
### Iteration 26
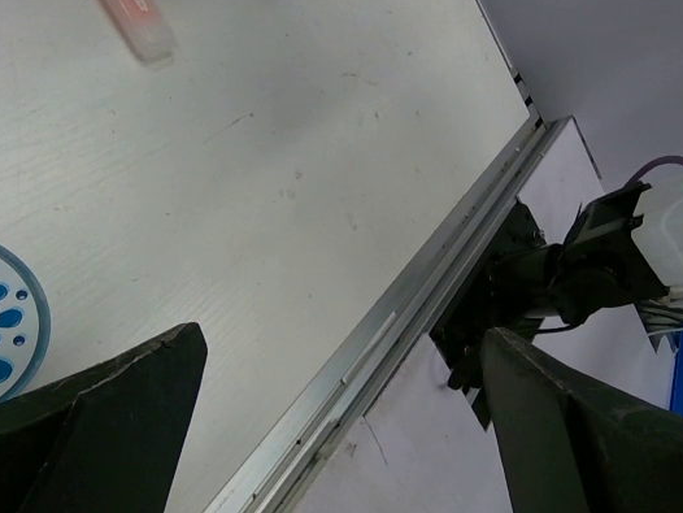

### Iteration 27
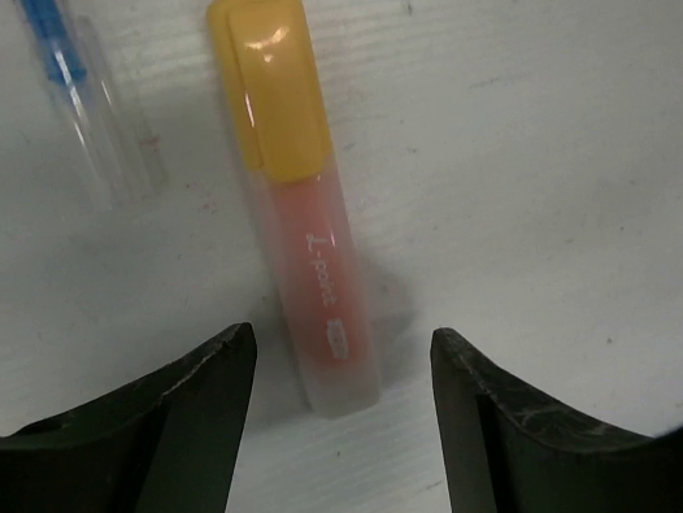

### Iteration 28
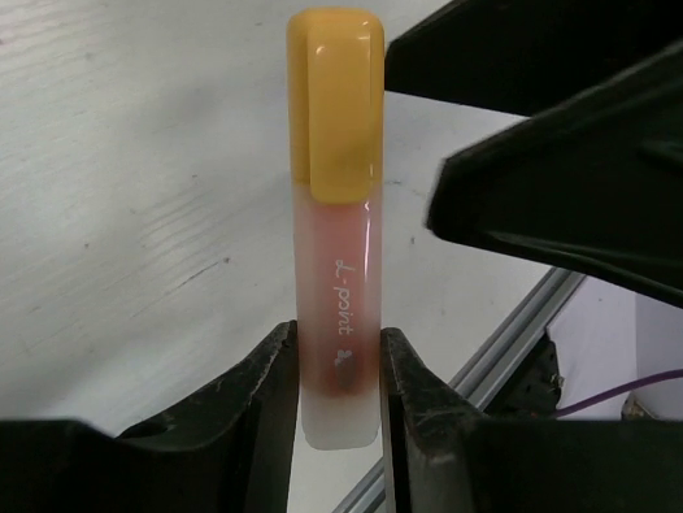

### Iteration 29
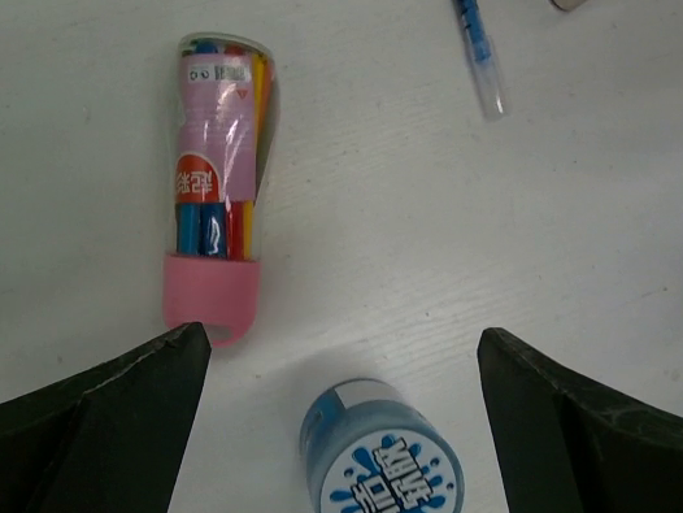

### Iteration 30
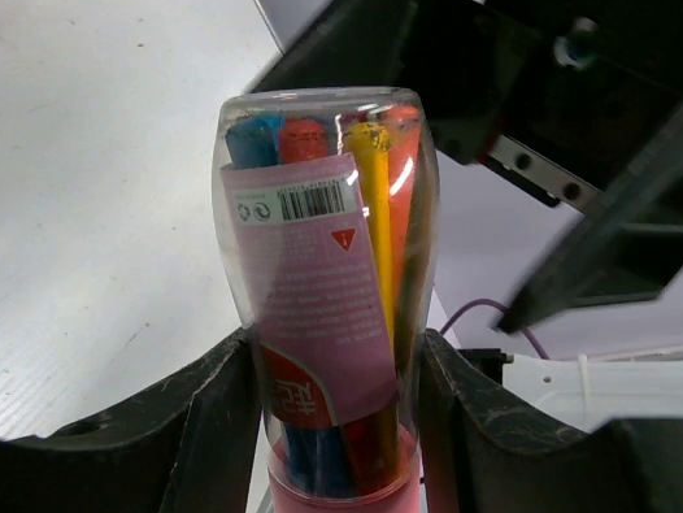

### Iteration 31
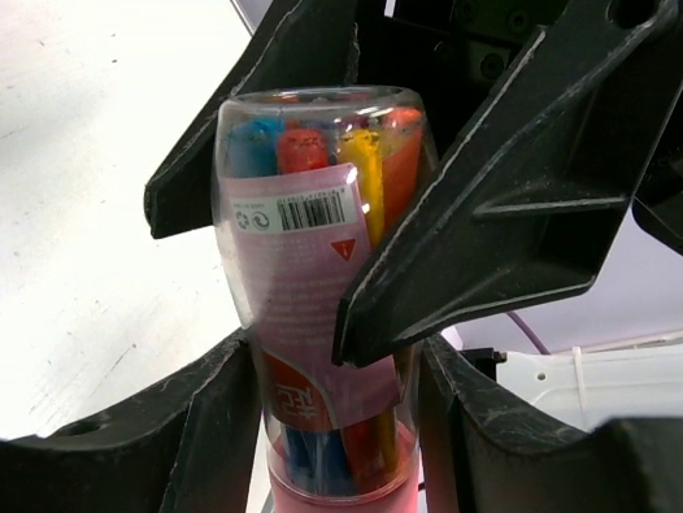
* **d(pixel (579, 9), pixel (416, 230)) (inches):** 2.0
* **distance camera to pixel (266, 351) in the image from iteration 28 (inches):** 4.7
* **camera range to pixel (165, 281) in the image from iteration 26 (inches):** 10.9
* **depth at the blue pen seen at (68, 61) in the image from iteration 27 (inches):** 4.8
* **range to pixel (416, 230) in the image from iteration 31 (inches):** 3.4
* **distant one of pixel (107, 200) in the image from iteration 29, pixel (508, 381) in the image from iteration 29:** pixel (107, 200) in the image from iteration 29
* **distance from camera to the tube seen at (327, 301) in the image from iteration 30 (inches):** 3.9
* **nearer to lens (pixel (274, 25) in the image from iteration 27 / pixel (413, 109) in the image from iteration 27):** pixel (274, 25) in the image from iteration 27
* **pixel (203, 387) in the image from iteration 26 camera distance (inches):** 11.0
